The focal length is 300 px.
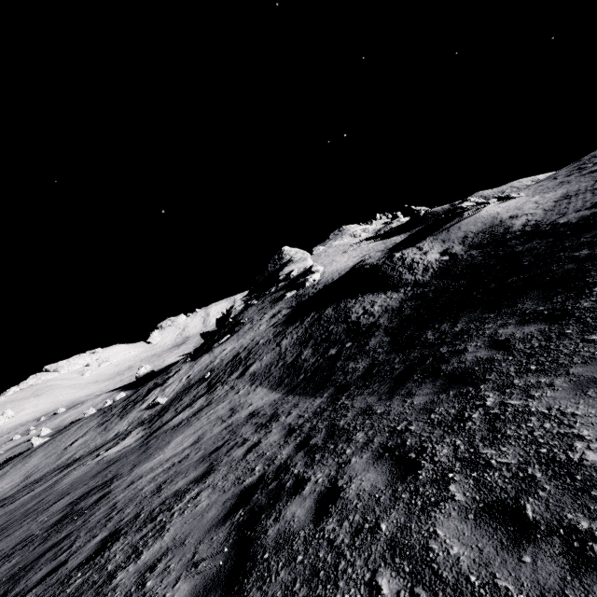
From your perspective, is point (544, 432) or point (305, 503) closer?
point (544, 432)

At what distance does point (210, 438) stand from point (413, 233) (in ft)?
91.9

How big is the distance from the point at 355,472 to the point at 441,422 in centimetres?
133

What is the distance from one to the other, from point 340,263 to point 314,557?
162ft

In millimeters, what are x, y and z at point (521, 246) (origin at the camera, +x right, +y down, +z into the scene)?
(9127, -2115, 12195)

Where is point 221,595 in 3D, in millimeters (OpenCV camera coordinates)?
(-765, 2953, 2967)

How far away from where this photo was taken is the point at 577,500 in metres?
2.08

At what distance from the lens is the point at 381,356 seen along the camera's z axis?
9617mm

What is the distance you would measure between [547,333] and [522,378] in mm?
1472

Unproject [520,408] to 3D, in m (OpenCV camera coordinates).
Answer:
(2.53, 1.25, 3.41)

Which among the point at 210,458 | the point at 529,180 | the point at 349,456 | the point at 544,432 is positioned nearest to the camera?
the point at 544,432

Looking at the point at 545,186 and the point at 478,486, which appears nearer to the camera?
the point at 478,486

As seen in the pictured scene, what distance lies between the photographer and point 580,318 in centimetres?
475

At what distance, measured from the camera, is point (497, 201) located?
2633cm

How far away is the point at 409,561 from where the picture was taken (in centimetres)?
227

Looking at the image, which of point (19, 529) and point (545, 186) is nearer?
point (19, 529)

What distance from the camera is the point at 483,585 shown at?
73.4 inches

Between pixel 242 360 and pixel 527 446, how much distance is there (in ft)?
72.4

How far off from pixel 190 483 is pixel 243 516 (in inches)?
123

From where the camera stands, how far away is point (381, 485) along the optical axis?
3355 mm

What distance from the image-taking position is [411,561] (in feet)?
7.42

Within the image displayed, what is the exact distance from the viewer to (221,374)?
2306 cm

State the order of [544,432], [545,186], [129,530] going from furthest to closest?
1. [545,186]
2. [129,530]
3. [544,432]
